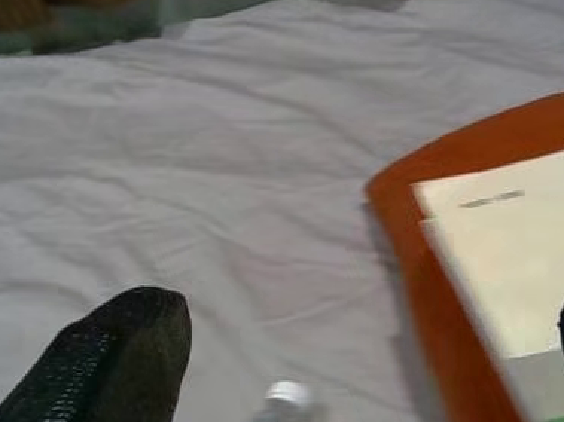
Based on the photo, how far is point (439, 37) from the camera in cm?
79.4

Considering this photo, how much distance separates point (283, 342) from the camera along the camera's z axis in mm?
463

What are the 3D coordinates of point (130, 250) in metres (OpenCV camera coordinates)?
(-0.142, 0.038, 0.582)

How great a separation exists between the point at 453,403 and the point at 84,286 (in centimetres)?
35.5

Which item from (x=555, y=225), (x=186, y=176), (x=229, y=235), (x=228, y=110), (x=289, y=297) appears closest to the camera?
(x=555, y=225)

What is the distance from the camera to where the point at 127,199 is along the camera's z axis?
0.646 metres

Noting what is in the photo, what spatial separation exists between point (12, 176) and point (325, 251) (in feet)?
1.287

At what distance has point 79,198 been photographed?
2.160 feet

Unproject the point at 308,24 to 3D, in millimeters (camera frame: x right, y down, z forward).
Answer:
(39, -266, 884)

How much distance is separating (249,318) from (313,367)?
7.6 centimetres

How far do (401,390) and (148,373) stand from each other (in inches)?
13.90

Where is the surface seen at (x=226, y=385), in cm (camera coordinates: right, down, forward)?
(-4.0, 12.8, 43.9)

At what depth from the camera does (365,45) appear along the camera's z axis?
819 millimetres

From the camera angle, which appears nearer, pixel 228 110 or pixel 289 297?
pixel 289 297

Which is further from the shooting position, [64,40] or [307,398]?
[64,40]

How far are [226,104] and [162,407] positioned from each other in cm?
69.5

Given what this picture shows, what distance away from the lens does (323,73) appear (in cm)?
78.6

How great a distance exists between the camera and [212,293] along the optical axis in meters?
0.520

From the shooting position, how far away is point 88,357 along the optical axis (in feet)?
0.241

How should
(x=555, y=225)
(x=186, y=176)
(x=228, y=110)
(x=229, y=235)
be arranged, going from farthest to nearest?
(x=228, y=110) > (x=186, y=176) > (x=229, y=235) > (x=555, y=225)

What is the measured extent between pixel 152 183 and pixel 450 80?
1.194 feet

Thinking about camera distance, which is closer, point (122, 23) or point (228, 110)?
point (228, 110)

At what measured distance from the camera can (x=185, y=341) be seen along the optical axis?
10.4cm
